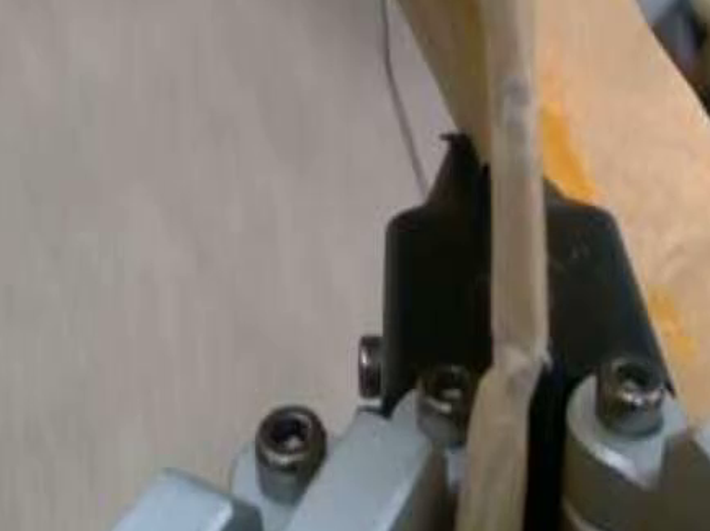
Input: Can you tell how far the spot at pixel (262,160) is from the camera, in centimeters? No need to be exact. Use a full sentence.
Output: The spot at pixel (262,160) has a depth from the camera of 103 cm.
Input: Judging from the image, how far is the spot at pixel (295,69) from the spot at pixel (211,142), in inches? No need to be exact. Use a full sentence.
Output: The direct distance between the spot at pixel (295,69) and the spot at pixel (211,142) works out to 11 in.
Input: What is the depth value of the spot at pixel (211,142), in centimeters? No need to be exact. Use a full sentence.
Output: From where the picture was taken, the spot at pixel (211,142) is about 98 cm away.
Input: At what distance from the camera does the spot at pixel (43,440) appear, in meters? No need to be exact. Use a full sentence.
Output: The spot at pixel (43,440) has a depth from the camera of 0.64 m.
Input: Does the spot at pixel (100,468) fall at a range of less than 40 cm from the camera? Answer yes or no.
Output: no
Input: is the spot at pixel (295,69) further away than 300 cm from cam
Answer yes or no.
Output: no
